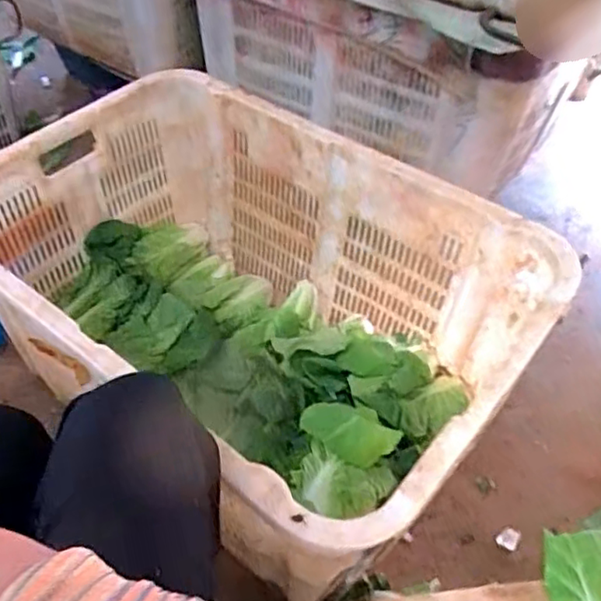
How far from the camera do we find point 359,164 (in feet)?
2.736

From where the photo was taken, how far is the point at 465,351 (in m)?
0.895

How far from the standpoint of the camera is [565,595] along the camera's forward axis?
0.456 meters

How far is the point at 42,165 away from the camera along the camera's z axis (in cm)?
84.3

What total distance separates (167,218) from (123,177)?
0.130 meters

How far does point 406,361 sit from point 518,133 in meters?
0.397

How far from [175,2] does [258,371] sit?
75.2 centimetres

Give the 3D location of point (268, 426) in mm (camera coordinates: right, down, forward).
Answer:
(-46, 178, 865)

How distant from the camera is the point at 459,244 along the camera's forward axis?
811mm

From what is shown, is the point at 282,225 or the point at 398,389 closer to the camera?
the point at 398,389

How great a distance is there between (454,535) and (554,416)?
263mm

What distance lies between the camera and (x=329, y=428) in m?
0.725

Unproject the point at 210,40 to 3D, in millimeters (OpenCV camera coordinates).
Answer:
(-179, -513, 1203)

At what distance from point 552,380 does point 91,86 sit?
1.279m

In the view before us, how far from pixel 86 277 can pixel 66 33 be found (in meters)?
0.734

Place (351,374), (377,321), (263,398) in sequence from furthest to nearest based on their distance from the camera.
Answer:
(377,321) → (263,398) → (351,374)

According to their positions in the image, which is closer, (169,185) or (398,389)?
(398,389)

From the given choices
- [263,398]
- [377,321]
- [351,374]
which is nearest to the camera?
[351,374]

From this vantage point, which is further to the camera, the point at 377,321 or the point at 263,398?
the point at 377,321

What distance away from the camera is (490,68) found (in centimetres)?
86.7

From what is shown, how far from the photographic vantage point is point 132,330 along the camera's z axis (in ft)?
2.901

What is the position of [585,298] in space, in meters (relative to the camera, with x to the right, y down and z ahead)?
(0.509, -0.003, 1.146)

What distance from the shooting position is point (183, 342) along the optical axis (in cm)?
91.1
